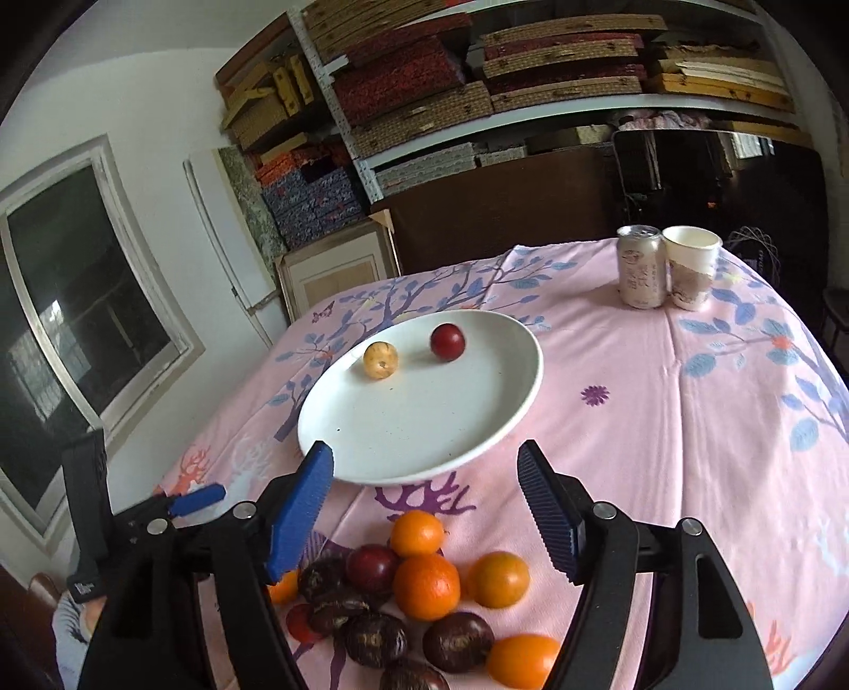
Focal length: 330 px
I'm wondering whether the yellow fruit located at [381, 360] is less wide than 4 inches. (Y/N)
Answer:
Y
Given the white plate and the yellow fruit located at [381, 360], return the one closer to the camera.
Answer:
the white plate
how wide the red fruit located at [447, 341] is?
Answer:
1.6 inches
